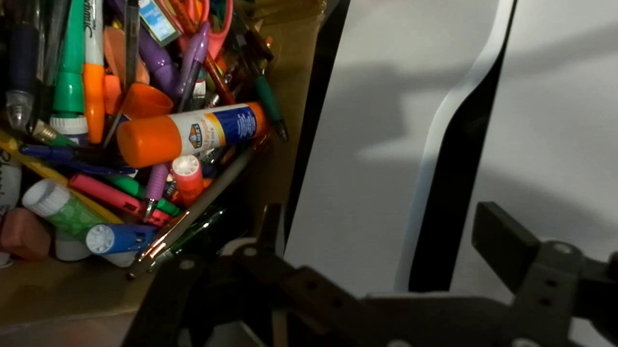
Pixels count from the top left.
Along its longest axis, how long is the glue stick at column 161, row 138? 0.098 metres
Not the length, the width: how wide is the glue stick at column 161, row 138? 0.025 metres
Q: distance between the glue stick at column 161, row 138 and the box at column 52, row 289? 0.105 metres
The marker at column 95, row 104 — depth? 0.226 metres
